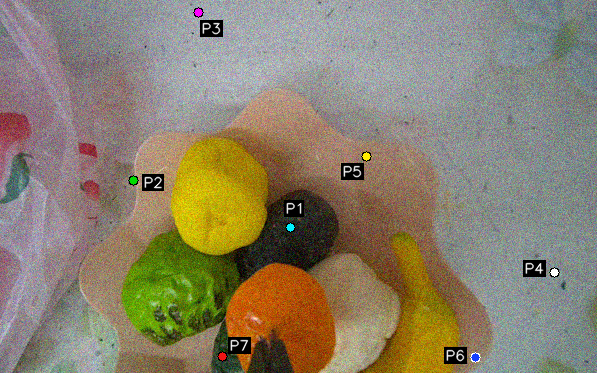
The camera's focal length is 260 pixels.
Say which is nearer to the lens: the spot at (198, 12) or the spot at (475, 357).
spot at (475, 357)
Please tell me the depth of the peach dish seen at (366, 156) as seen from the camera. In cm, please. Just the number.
17.8
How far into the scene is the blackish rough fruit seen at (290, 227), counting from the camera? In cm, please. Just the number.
16.6
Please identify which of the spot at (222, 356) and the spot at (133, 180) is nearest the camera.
spot at (222, 356)
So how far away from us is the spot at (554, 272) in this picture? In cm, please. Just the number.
21.5
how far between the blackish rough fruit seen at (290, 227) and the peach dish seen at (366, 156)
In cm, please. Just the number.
6.7
